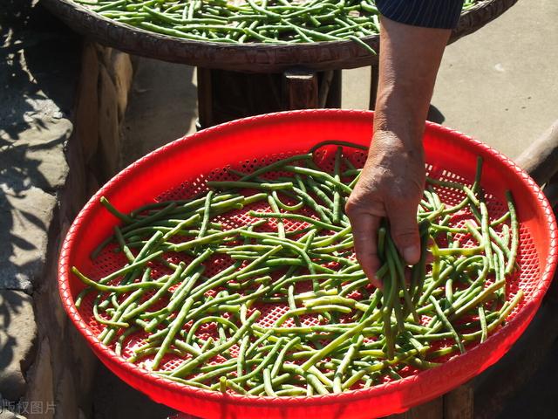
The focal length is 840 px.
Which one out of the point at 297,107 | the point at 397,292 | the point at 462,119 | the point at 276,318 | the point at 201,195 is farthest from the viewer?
the point at 462,119

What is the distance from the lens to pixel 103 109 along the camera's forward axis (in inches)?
138

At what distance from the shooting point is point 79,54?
10.1 feet

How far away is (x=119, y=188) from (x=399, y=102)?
851 mm

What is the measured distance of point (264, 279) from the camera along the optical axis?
1.91m

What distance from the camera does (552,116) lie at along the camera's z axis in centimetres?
407

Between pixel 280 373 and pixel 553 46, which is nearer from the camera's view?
pixel 280 373

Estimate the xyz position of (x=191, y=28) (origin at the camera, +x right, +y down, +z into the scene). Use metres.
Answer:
(-0.29, -0.59, 2.75)

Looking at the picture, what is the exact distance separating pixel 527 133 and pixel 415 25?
2614mm

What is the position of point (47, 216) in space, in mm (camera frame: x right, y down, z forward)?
(-662, 21, 2400)

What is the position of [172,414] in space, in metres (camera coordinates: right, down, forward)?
(-0.34, 0.65, 2.67)

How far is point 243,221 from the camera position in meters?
2.13

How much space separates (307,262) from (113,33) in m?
1.13

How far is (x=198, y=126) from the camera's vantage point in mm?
3383

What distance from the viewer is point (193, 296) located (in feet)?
6.13

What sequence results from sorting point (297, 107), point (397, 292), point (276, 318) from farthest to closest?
point (297, 107), point (276, 318), point (397, 292)

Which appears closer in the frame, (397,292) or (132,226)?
(397,292)

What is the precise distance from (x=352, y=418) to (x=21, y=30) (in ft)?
7.54

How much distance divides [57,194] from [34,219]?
0.20m

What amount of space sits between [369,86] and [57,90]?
1.87m

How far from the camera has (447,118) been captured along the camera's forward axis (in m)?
4.10

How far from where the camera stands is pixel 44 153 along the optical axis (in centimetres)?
263

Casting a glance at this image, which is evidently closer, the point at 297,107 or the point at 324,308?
the point at 324,308
